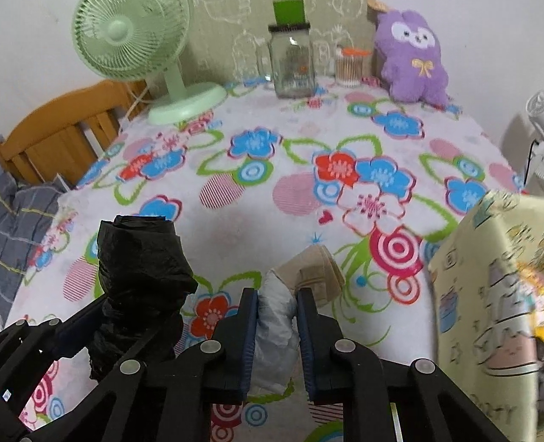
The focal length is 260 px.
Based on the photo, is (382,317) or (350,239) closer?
(382,317)

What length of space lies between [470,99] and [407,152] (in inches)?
17.26

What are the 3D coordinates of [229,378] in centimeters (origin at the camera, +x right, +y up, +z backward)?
(-1.2, -4.6, -6.5)

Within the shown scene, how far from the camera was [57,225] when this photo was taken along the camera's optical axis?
30.2 cm

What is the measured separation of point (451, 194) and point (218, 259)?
25.4 cm

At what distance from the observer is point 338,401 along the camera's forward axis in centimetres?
6.2

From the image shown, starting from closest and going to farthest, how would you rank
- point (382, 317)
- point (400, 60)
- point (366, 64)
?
point (382, 317) < point (400, 60) < point (366, 64)

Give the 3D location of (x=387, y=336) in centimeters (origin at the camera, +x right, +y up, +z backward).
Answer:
(8.2, -8.2, -16.1)

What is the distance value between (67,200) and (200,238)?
0.300 m

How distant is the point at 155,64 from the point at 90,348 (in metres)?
0.407

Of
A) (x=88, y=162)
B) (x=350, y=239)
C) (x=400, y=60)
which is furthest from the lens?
(x=88, y=162)

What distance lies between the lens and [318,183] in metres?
0.272

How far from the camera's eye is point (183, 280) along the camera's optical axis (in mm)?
118

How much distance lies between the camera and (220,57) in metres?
0.502

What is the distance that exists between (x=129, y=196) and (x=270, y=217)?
0.656ft

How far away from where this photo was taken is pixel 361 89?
439 mm

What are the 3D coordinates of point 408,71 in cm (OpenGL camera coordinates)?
(23.4, 26.4, -35.6)

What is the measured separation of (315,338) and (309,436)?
4.21 inches

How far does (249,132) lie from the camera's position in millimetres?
364

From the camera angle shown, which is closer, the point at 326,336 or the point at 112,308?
the point at 326,336

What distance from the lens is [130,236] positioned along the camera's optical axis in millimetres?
105

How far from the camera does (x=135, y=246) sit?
106 mm

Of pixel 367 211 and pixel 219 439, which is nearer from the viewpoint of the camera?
pixel 219 439
